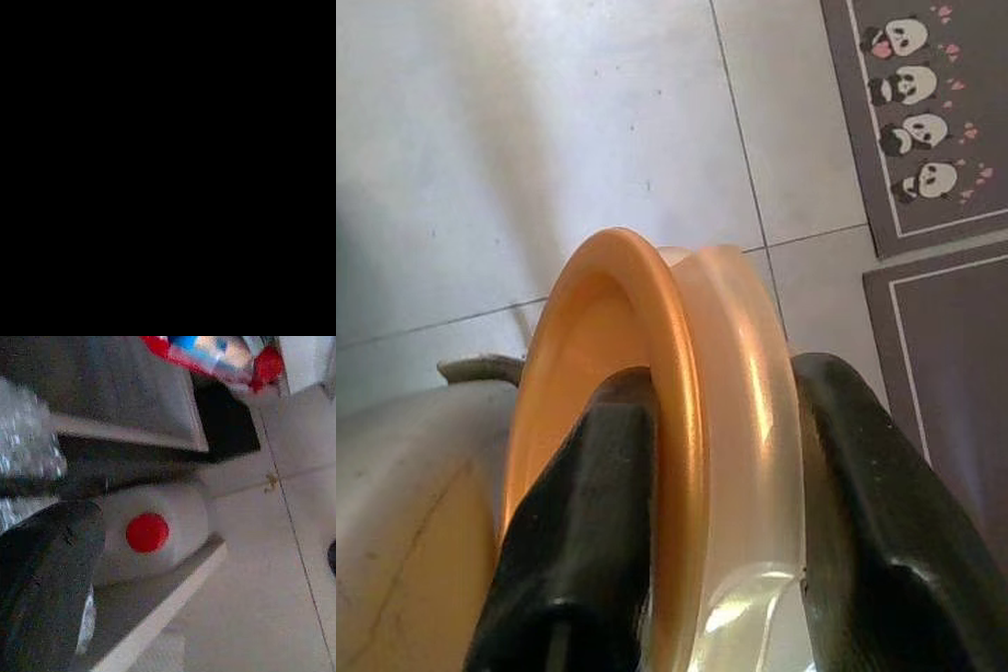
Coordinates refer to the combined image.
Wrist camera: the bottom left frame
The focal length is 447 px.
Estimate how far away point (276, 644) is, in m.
0.681
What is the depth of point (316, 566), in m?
0.671
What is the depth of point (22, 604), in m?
0.066
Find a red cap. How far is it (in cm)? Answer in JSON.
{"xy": [148, 533], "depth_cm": 49.9}
